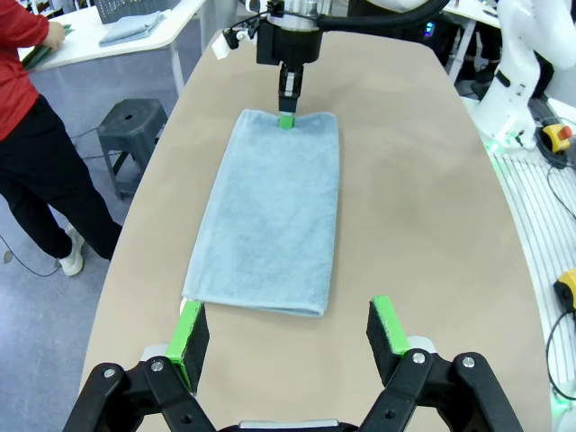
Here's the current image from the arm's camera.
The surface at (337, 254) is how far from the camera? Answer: ~409 mm
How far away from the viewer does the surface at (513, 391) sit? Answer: ~299 mm
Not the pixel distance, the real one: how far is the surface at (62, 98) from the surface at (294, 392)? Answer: ~2830 mm
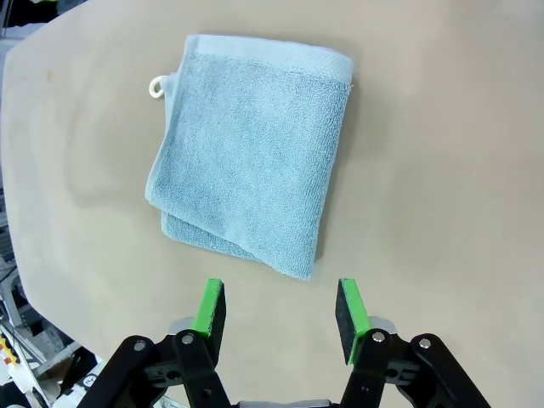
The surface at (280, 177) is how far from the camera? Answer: ~245 mm
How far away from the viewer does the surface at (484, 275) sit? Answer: ~218 mm
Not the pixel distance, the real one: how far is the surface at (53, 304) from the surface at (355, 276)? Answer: ~585 mm
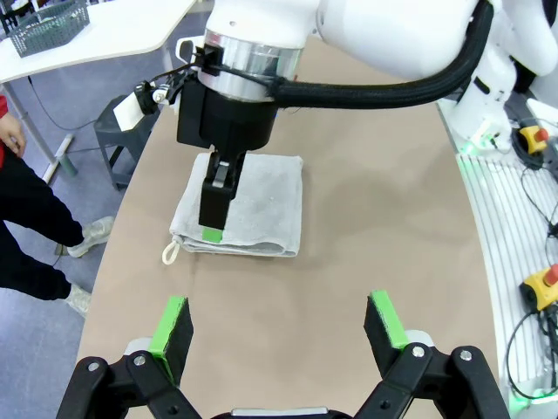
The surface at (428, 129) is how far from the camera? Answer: ~594 mm
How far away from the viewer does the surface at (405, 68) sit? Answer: ~212 mm
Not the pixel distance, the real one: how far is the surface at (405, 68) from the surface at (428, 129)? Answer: ~445 mm
